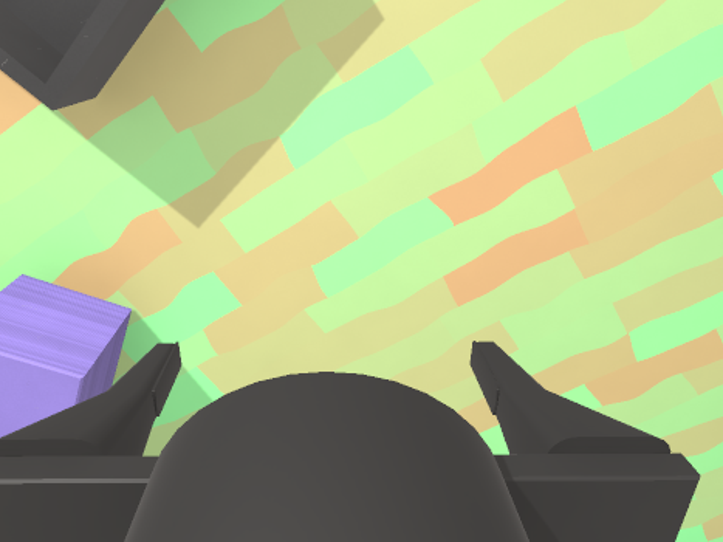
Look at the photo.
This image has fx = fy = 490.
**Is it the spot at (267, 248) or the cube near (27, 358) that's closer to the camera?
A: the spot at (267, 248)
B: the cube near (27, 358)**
B

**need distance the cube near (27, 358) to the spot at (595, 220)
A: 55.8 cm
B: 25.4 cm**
B

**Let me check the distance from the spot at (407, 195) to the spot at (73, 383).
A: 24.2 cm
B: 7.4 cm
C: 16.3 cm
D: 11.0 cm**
C

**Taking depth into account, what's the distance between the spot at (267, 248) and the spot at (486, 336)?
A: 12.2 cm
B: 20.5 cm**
A

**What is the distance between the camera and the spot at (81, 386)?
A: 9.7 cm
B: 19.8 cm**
B

